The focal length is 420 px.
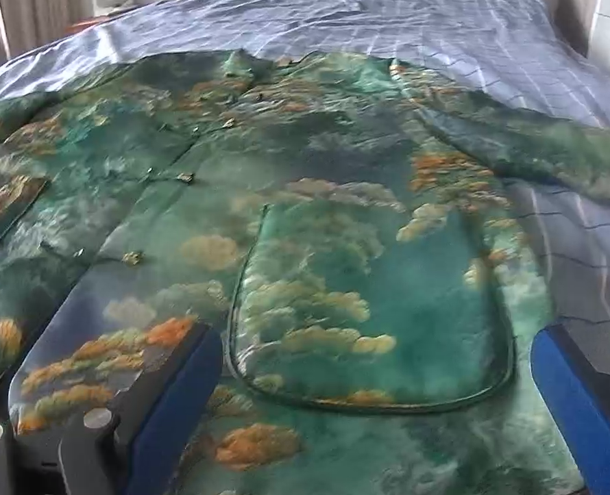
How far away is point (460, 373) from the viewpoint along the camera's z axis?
17.8 cm

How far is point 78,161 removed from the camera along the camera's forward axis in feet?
1.123

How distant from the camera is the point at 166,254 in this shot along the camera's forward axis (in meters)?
0.245

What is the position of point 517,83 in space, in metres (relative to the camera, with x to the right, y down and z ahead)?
(0.323, -0.256, 0.560)

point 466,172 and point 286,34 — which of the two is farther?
point 286,34

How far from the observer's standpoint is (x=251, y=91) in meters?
0.469

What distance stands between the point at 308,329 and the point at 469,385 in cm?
7.9

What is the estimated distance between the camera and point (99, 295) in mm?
220

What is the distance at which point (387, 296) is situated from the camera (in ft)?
0.711

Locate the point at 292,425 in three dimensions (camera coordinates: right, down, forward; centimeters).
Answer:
(-0.7, 7.5, 16.7)

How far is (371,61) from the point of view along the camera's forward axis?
0.516 meters

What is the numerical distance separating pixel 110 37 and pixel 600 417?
102.9 cm

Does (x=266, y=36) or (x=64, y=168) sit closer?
(x=64, y=168)

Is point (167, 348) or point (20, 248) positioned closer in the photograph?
point (167, 348)

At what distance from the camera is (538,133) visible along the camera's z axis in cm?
35.1

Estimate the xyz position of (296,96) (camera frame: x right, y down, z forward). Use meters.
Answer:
(-0.012, -0.162, 0.437)

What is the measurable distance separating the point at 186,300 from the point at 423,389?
4.98 inches

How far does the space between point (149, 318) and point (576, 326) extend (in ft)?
0.792

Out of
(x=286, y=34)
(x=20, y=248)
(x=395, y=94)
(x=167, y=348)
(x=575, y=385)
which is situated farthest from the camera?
(x=286, y=34)

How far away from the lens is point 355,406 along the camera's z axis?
173 millimetres

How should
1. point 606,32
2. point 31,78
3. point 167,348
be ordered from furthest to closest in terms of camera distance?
point 606,32 → point 31,78 → point 167,348

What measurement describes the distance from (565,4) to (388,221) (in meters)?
1.817

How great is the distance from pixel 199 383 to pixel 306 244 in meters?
0.155
